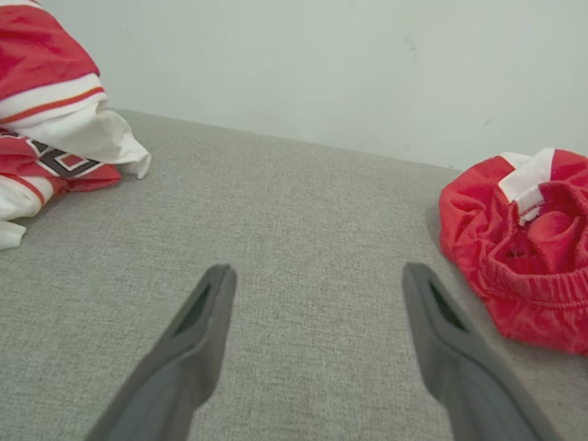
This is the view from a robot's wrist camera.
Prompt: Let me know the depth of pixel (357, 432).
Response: around 6.9 inches

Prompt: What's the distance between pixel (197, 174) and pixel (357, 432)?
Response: around 8.5 inches

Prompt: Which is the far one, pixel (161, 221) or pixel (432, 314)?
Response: pixel (161, 221)

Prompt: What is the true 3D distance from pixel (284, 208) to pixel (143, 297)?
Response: around 4.6 inches

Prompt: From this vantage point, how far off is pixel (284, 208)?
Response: around 11.6 inches

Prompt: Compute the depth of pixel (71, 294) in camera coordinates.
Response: around 8.2 inches

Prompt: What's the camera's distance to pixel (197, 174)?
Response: around 12.7 inches

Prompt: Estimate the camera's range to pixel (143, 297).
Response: around 8.3 inches

